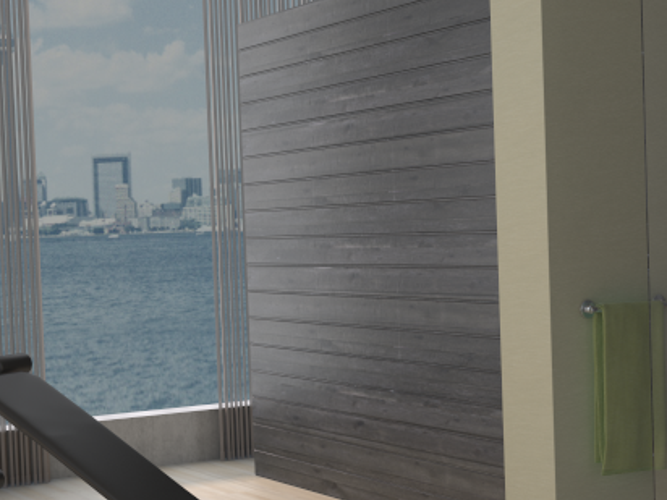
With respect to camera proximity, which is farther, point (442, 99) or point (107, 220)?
point (107, 220)

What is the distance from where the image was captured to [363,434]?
6001mm

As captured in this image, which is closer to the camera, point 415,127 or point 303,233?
point 415,127

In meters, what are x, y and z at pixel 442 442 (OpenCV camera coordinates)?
(0.41, 0.74, 5.53)

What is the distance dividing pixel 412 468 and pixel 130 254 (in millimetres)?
30672

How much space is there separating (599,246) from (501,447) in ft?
5.55

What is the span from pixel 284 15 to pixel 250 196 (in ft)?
2.88

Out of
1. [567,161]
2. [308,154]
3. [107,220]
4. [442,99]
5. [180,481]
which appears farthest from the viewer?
[107,220]

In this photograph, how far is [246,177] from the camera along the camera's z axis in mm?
6776

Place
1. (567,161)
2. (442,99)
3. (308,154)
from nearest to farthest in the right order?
(567,161) < (442,99) < (308,154)

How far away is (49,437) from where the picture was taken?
4.84m

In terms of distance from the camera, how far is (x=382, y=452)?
5884 mm

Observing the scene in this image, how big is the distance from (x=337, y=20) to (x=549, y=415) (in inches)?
111

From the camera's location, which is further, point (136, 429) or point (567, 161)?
point (136, 429)

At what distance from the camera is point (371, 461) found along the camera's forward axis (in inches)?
235

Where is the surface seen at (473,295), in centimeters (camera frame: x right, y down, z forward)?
(51, 17, 533)

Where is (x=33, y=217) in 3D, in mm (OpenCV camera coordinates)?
(-1425, -155, 6732)

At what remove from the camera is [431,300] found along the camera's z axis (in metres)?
5.56

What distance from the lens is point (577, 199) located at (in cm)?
365

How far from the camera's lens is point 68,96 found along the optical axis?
35.8 metres

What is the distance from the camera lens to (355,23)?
19.4 ft

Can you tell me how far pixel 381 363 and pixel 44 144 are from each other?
31.0m

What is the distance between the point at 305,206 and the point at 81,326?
99.4 ft
